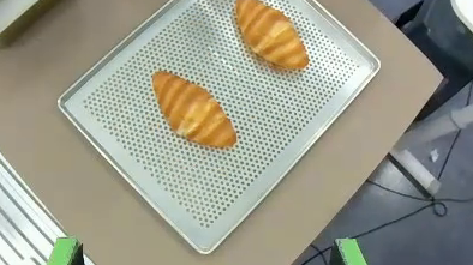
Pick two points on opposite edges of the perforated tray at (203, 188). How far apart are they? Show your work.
Physical span ~ 30.7 cm
Opposite edges: (150, 18), (294, 162)
Span in the image = sqrt((294 - 150)**2 + (162 - 18)**2) = 204 px
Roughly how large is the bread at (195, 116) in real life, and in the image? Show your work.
Physical span ~ 14.3 cm
Opposite edges: (154, 75), (226, 147)
Span in the image = sqrt((226 - 154)**2 + (147 - 75)**2) = 102 px
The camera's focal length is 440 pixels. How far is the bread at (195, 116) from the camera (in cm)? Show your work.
Depth = focal length * physical span / span in the image = 440 * 14.3 / 102 = 61.7 cm
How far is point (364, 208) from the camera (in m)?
1.496
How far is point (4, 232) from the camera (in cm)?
69.6
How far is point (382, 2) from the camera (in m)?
1.715
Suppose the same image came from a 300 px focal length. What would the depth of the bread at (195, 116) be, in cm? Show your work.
Depth = focal length * physical span / span in the image = 300 * 14.3 / 102 = 42.1 cm
